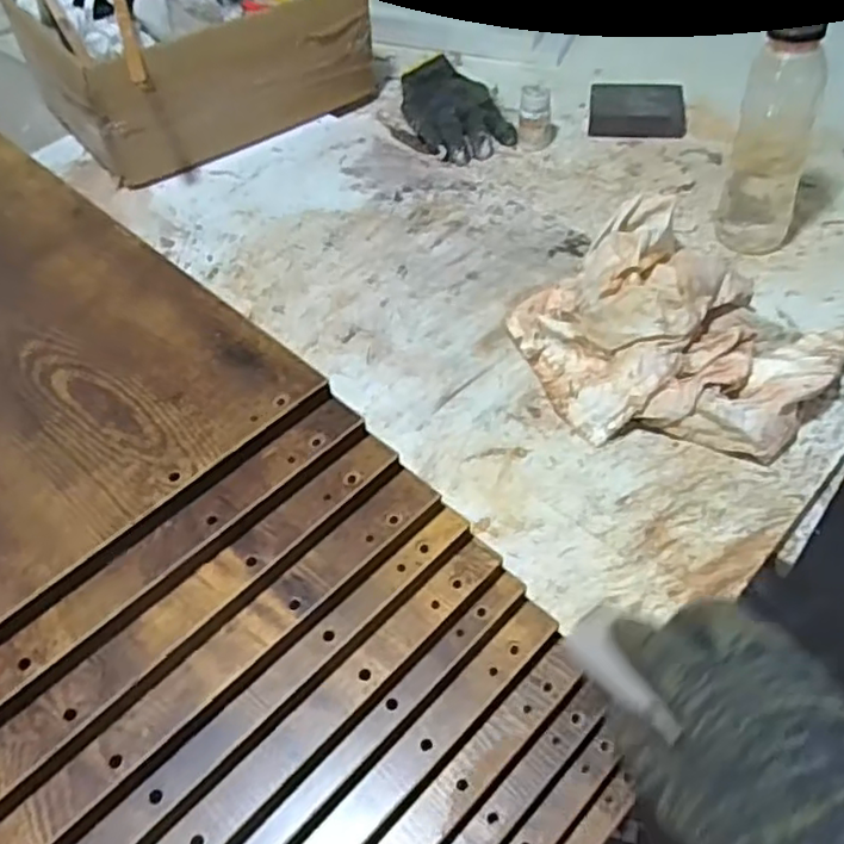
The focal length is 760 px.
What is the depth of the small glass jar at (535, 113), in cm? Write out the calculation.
Opposite edges: (535, 84), (535, 150)
Actual span: about 6.8 cm
Apparent span = 150 - 84 = 66 px
Distance = focal length * actual span / apparent span = 760 * 6.8 / 66 = 78.3 cm
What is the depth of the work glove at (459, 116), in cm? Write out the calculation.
Opposite edges: (420, 64), (486, 159)
Actual span: about 12.9 cm
Apparent span = sqrt((486 - 420)^2 + (159 - 64)^2) = 116 px
Distance = focal length * actual span / apparent span = 760 * 12.9 / 116 = 84.5 cm
